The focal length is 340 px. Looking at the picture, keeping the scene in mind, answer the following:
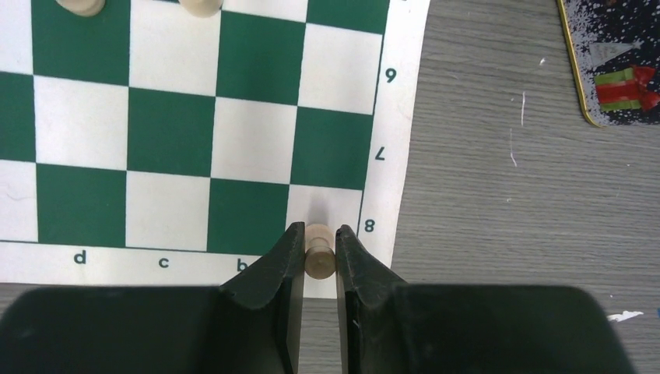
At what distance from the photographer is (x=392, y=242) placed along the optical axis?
176mm

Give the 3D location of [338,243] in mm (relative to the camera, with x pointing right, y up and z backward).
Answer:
(4, -19, -120)

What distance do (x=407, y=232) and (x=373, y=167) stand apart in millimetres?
40

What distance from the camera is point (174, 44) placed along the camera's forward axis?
0.145m

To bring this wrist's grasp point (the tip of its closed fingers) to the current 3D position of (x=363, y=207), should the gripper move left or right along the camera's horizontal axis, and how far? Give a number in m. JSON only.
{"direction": "right", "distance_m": 0.022}

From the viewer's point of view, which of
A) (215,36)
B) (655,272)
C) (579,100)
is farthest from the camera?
(655,272)

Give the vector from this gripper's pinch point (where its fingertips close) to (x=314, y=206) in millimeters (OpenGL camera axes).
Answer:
(-2, 10, -17)

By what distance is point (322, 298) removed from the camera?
0.177 m

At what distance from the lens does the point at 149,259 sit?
16.0 centimetres

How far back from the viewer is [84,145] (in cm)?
14.7

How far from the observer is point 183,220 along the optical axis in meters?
0.159

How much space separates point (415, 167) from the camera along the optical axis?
0.562 feet

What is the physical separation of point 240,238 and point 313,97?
7.6 cm

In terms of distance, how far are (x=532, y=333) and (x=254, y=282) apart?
2.50 inches

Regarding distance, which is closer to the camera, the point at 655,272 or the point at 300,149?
the point at 300,149

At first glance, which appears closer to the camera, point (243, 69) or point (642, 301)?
point (243, 69)

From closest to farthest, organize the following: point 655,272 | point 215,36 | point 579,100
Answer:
point 215,36, point 579,100, point 655,272

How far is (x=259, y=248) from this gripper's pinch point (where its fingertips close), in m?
0.036

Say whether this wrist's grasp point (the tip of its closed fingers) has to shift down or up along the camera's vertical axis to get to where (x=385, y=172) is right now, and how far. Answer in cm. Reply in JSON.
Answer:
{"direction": "up", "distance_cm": 2.7}

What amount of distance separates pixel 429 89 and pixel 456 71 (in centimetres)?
1.6

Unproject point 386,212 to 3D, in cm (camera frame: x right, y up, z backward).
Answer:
(3.1, -1.1, -17.2)

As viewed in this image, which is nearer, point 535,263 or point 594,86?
point 594,86

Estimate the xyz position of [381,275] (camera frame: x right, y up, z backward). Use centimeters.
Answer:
(1.5, -2.2, -8.8)

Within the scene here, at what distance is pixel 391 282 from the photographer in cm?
8.4

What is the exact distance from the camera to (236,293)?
0.074m

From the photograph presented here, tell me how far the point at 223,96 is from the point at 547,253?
7.66 inches

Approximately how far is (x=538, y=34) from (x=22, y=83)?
0.781ft
